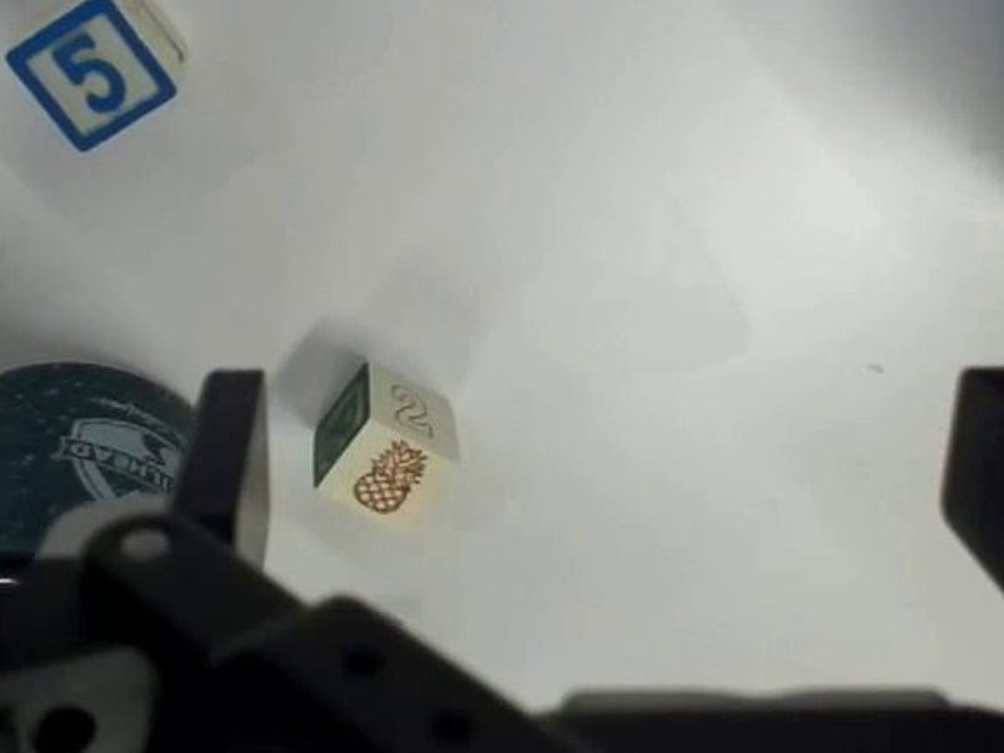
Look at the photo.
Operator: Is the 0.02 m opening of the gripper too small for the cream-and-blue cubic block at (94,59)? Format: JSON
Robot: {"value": true}
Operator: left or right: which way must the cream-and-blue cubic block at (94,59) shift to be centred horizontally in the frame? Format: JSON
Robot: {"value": "right"}
